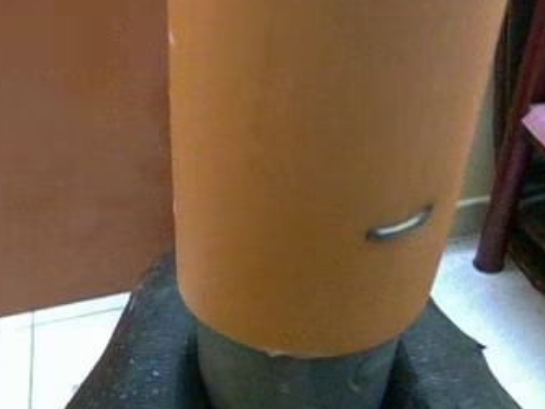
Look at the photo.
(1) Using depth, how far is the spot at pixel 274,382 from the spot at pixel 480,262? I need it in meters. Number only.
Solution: 1.217
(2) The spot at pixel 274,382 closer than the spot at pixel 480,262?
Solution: yes
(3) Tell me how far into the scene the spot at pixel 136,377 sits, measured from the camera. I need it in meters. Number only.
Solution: 0.064
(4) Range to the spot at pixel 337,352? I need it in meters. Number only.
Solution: 0.060
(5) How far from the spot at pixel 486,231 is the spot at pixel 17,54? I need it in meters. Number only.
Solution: 0.813
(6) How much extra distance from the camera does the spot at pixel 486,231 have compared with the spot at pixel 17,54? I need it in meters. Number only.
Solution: 0.281
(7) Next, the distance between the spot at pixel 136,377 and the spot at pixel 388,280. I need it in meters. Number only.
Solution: 0.026
